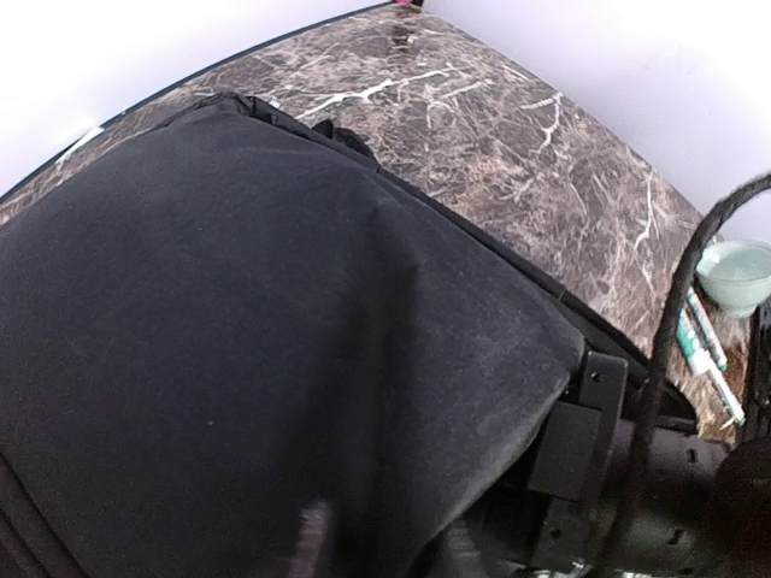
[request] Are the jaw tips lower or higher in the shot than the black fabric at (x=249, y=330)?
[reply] lower
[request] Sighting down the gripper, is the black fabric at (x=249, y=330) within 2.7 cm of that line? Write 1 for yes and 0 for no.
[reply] 0
